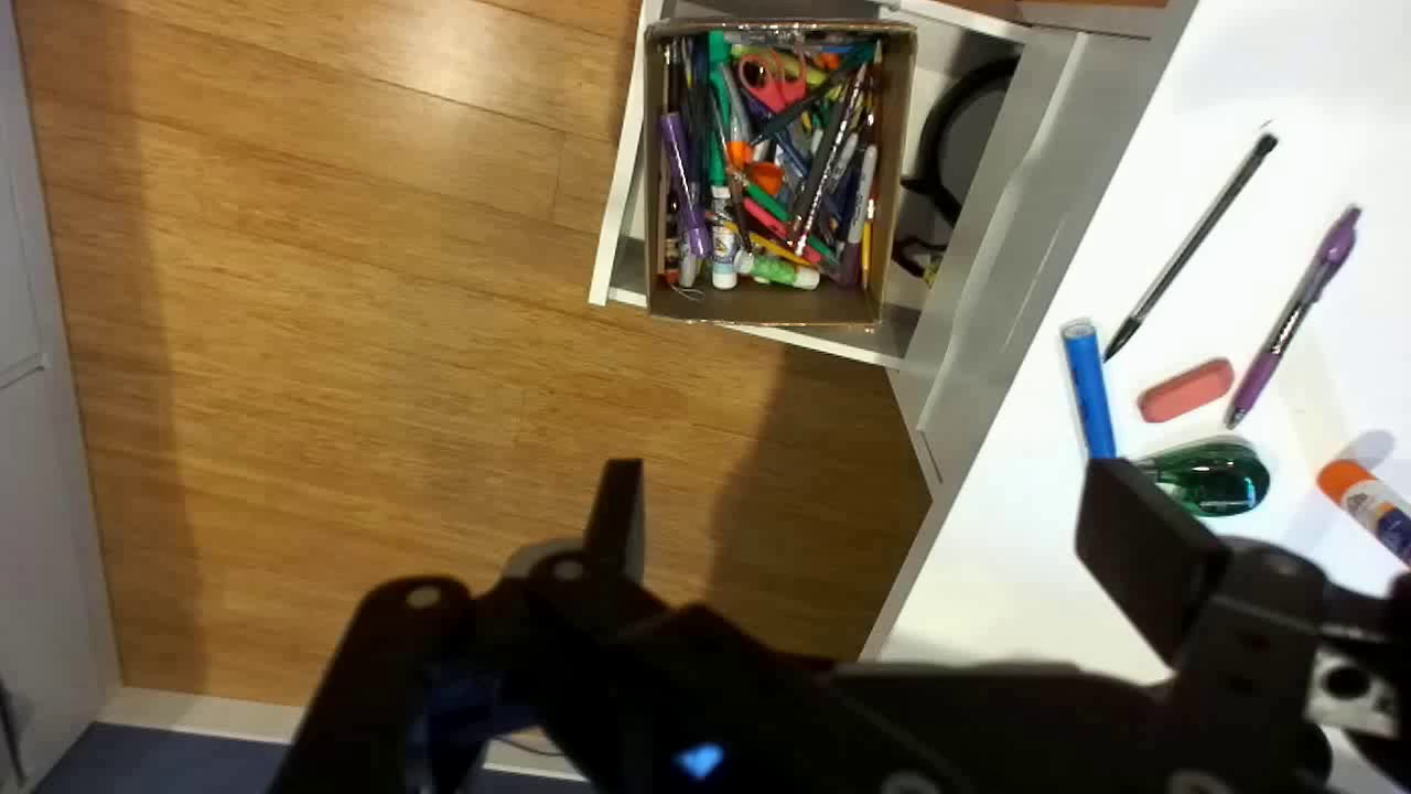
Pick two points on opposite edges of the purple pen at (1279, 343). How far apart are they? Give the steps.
Real size ≈ 14.1 cm
Edges: (1230, 428), (1358, 209)
Size in the image = √((1358 - 1230)² + (428 - 209)²) = 254 px
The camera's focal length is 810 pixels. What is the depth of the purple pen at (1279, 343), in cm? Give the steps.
Depth = focal length × real size / size in the image = 810 × 14.1 / 254 = 45.0 cm
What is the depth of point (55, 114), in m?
1.21
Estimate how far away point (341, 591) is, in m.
1.61
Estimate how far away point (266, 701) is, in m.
1.77
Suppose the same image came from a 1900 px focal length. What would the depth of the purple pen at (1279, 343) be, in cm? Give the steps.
Depth = focal length × real size / size in the image = 1900 × 14.1 / 254 = 105.5 cm
